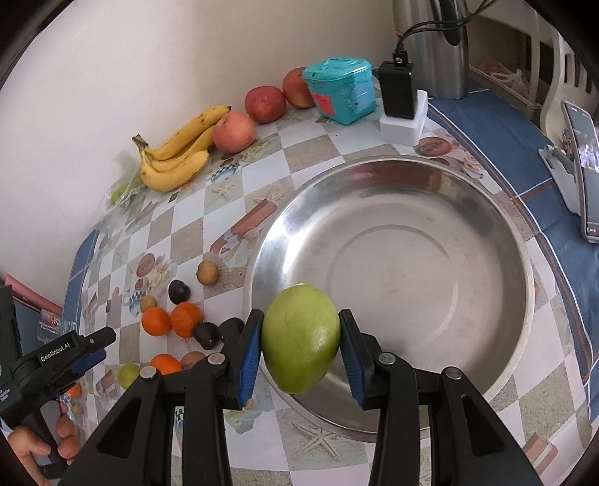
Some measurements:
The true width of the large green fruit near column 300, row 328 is 35 mm.
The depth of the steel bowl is 184 mm.
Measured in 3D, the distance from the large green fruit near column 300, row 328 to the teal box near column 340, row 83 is 281 mm.
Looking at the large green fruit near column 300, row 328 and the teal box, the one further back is the teal box.
